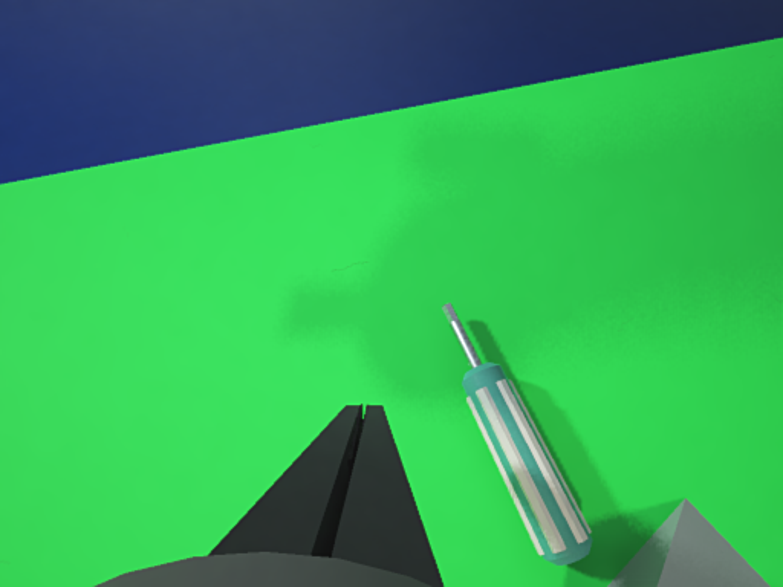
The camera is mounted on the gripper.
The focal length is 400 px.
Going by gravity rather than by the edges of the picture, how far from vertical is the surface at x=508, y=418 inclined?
approximately 83°
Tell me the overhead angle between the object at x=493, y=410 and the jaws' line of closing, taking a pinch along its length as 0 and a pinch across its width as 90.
approximately 69°
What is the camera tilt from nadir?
approximately 29°
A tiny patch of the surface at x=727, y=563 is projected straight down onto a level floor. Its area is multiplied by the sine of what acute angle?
approximately 60°
